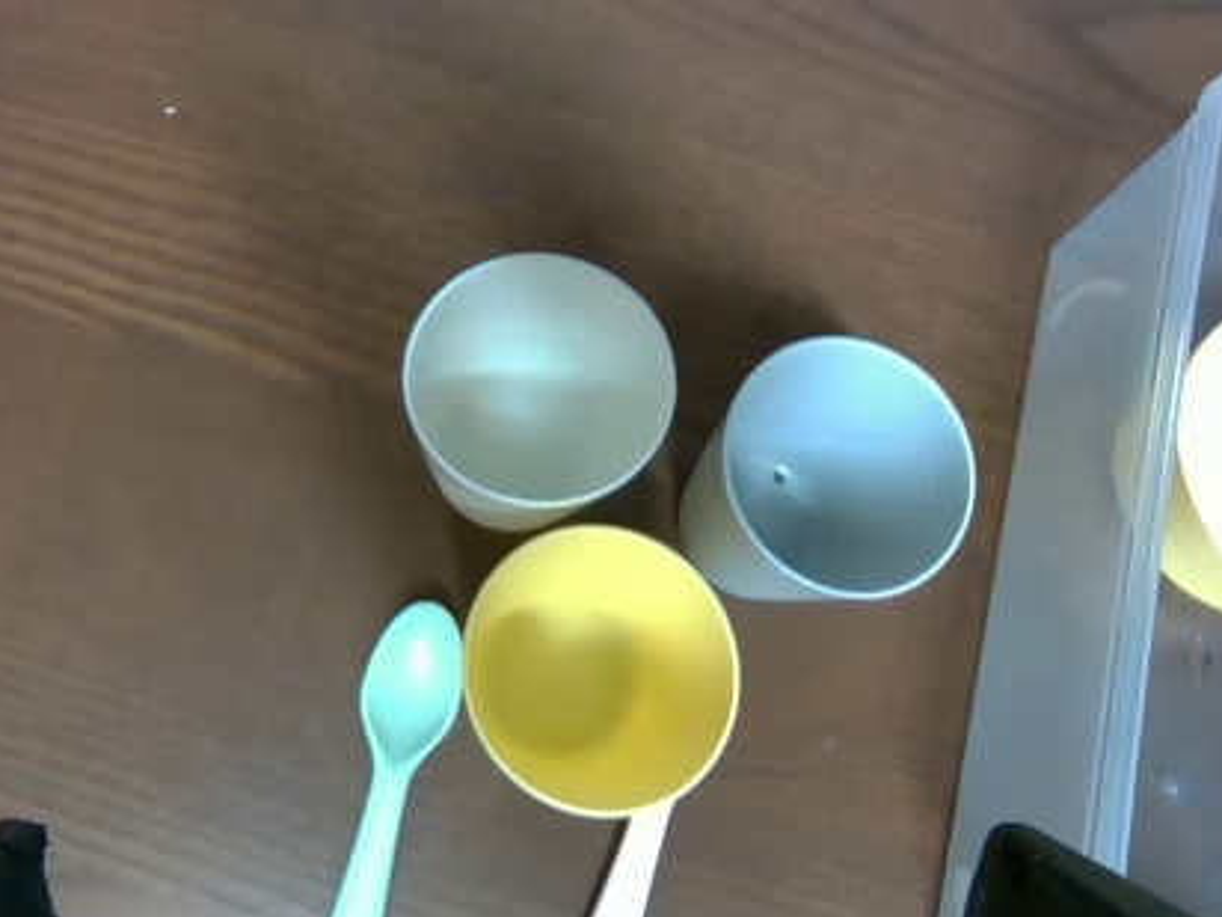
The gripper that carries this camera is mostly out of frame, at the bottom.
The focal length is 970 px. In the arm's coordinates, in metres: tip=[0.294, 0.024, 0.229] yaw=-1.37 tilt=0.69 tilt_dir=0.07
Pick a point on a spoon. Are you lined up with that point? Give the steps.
Spoon: at (413, 678)
Where the gripper would land if it went straight down: (413, 795)
Gap right in the picture ≈ -0.001 m
Gap up in the picture ≈ 0.039 m
Picture right, in the arm's axes = (cos(yaw), sin(yaw)) = (cos(-1.37), sin(-1.37)) = (0.199, -0.980)
Picture up, in the arm's axes = (-sin(yaw), cos(yaw)) = (0.980, 0.199)
Move = gap right * picture right + gap up * picture up = -0.001 * (0.199, -0.980) + 0.039 * (0.980, 0.199) = (0.038, 0.009) m
Target = tip + move = (0.294, 0.024) + (0.038, 0.009) = (0.332, 0.033) m
Distance to move = sqrt(0.038^2 + 0.009^2) = 0.039 m
Lined up (within 0.02 m)? 0.039 >= 0.02, so no
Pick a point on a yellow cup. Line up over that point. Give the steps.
Yellow cup: at (597, 633)
Where the gripper would land if it went straight down: (413, 795)
Gap right in the picture ≈ 0.062 m
Gap up in the picture ≈ 0.056 m
Picture right, in the arm's axes = (cos(yaw), sin(yaw)) = (cos(-1.37), sin(-1.37)) = (0.199, -0.980)
Picture up, in the arm's axes = (-sin(yaw), cos(yaw)) = (0.980, 0.199)
Move = gap right * picture right + gap up * picture up = 0.062 * (0.199, -0.980) + 0.056 * (0.980, 0.199) = (0.067, -0.050) m
Target = tip + move = (0.294, 0.024) + (0.067, -0.050) = (0.361, -0.026) m
Distance to move = sqrt(0.067^2 + (-0.050)^2) = 0.084 m
Lined up before moving (within 0.02 m)? 0.084 >= 0.02, so no
